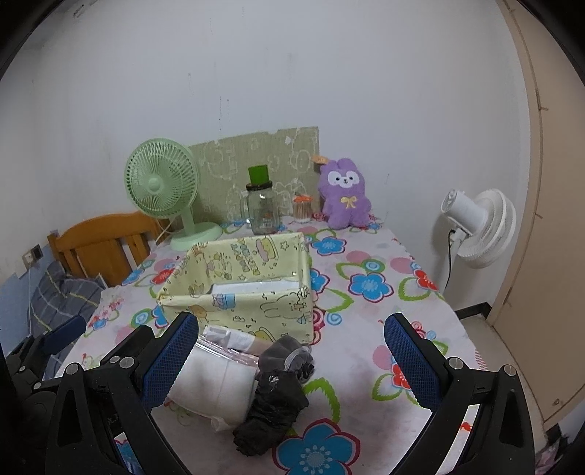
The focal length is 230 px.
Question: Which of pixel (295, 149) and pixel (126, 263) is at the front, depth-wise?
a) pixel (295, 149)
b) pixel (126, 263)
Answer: a) pixel (295, 149)

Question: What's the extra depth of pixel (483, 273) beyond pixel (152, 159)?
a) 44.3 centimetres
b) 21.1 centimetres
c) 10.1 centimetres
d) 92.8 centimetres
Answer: a) 44.3 centimetres

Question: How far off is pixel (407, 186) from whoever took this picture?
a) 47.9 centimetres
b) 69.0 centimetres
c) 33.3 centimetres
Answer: b) 69.0 centimetres

